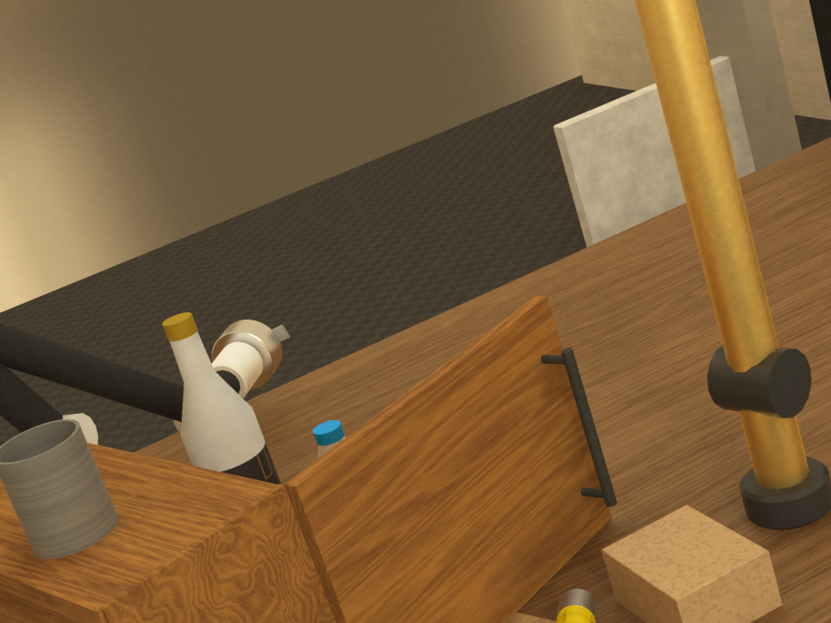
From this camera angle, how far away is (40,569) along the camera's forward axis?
1.10 meters

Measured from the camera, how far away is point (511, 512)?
1.28 meters

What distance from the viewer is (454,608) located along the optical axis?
4.034ft

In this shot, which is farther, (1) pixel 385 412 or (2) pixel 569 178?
(2) pixel 569 178

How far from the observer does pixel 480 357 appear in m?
1.25

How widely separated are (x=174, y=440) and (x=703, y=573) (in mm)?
966

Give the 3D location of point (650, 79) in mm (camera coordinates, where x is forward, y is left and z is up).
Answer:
(5567, -911, 901)

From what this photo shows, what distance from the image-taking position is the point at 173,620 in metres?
1.04

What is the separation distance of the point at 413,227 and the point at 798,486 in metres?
3.62

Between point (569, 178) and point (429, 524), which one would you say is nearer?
point (429, 524)

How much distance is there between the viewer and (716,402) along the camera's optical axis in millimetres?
1289

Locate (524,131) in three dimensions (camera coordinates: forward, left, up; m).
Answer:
(5.645, -0.429, 0.706)

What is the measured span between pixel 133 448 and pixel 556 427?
2.56 metres

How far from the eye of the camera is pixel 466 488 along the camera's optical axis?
4.066ft

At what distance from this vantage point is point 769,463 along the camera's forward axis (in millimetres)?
1282

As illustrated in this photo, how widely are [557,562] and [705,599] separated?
207mm

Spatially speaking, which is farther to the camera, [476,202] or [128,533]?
[476,202]

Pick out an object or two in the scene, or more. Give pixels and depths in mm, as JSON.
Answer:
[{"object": "box", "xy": [691, 572], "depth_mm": 1172}]
